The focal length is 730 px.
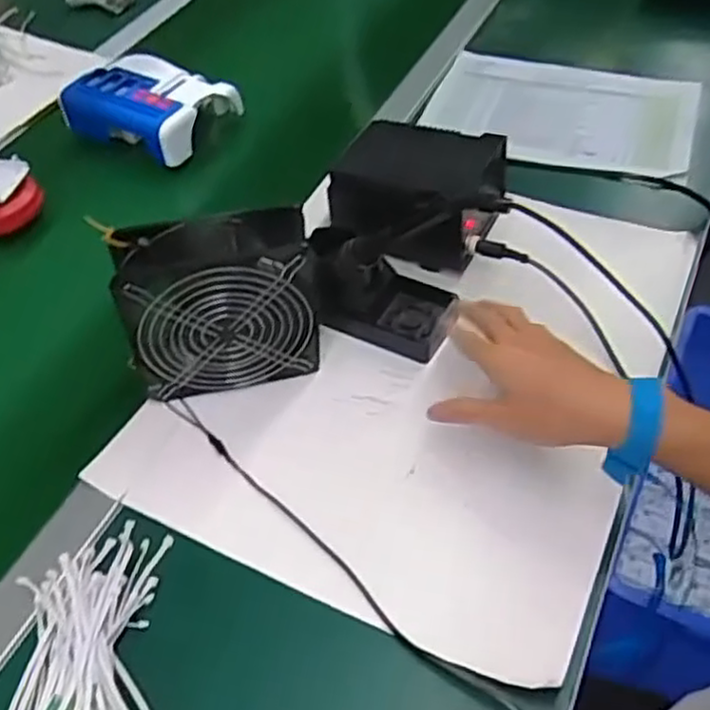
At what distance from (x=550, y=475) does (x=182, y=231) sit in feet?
1.12

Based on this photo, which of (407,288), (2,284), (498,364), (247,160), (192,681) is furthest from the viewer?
(247,160)

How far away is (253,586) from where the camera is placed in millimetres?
514

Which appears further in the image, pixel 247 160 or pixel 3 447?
pixel 247 160

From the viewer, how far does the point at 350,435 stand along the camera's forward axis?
1.983 feet

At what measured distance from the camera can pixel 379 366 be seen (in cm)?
63.8

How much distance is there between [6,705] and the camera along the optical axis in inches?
18.10

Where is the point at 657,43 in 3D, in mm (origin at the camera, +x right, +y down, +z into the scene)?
(369, -381, 928)

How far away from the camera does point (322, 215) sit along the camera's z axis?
742 millimetres

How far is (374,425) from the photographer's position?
1.981 feet

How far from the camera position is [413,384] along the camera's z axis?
0.62 metres

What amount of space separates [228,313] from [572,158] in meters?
0.43

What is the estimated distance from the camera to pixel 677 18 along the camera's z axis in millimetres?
940

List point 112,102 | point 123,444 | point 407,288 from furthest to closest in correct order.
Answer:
point 112,102 > point 407,288 > point 123,444

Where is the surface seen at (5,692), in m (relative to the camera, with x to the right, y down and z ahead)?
(-0.229, 0.221, 0.466)

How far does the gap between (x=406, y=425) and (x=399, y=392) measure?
0.106 ft

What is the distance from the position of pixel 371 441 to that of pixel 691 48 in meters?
0.67

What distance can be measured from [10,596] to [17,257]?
39.9cm

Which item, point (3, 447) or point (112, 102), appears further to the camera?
point (112, 102)

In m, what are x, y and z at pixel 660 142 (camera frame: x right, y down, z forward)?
(0.314, -0.219, 0.779)

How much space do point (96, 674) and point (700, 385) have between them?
704mm

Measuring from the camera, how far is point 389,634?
488 mm
